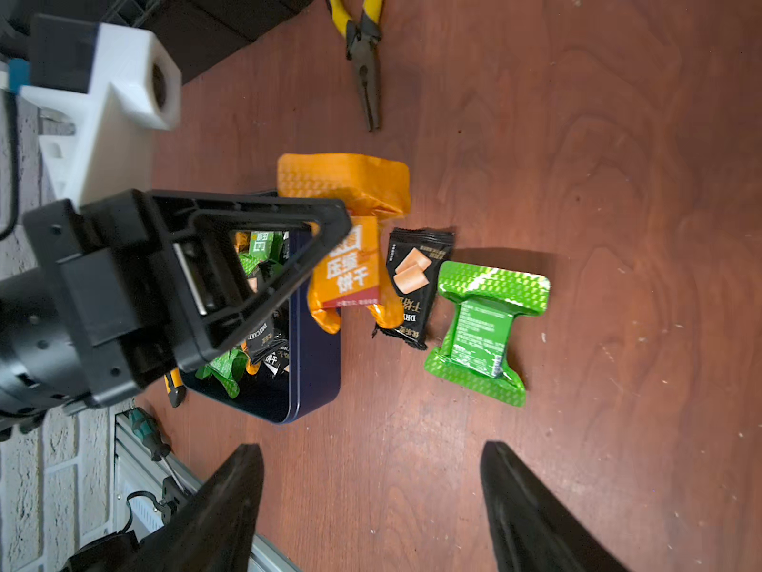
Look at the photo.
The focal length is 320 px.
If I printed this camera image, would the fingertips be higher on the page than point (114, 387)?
No.

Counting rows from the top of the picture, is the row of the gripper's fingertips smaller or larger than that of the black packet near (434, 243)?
The row number is larger for the gripper's fingertips.

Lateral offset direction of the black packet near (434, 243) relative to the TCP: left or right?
Should be right.

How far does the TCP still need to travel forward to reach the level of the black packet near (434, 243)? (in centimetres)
16 centimetres forward.

